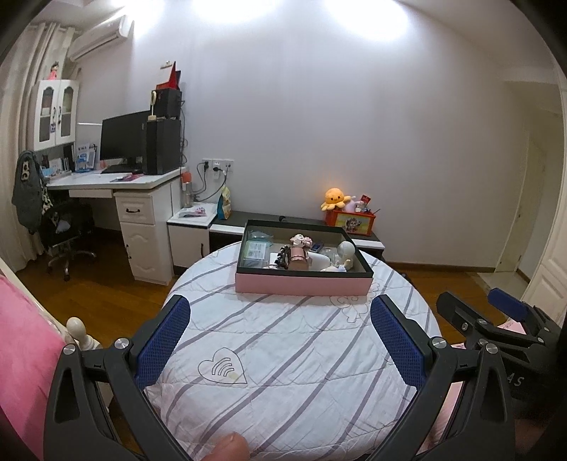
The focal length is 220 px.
Between the table at (283,355) and the spot at (233,70), the more distant from the lens is the spot at (233,70).
Between the spot at (380,113) and the spot at (442,274), the more distant from the lens is the spot at (442,274).
Between the spot at (131,192) and the spot at (394,173), the more distant from the lens is the spot at (394,173).
The spot at (394,173) and the spot at (233,70) sit about 1.5 m from each other.
In this image, the depth of the spot at (141,80) is roughly 1.2 m.
The estimated depth of the spot at (152,225) from the camera is 1.2 m.
A string stretched from the table at (283,355) to the spot at (141,80) would measure 2.1 m.
